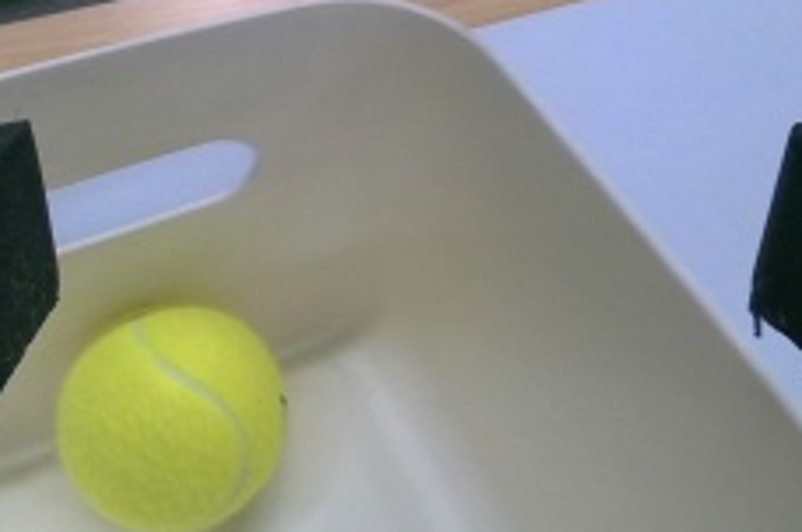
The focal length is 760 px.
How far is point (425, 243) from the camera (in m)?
0.228
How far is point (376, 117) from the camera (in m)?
0.203
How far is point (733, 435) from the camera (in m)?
0.143
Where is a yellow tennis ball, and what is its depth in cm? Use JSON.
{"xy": [173, 418], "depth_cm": 21.2}
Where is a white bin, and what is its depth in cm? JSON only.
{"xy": [597, 379], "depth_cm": 17.6}
